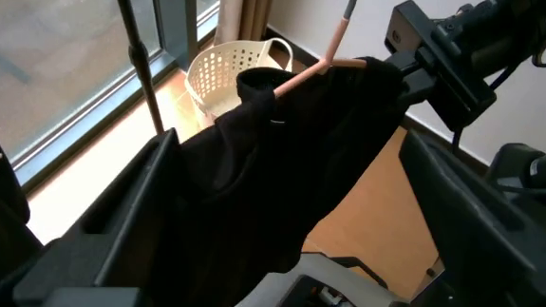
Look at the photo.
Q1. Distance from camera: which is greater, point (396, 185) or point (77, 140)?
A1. Comparing how far point (396, 185) and point (77, 140) are from the camera, the farther is point (396, 185).

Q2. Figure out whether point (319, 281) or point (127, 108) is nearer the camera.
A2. Between point (127, 108) and point (319, 281), the one that comes first in depth is point (319, 281).

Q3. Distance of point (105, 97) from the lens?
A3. The distance from the camera to point (105, 97) is 1.30 m.

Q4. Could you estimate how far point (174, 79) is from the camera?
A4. The z-distance from the camera to point (174, 79) is 1.48 m.

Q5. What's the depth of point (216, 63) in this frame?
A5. Point (216, 63) sits 1.27 m from the camera.

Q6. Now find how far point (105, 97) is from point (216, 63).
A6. Straight-line distance, point (216, 63) to point (105, 97): 0.50 m.

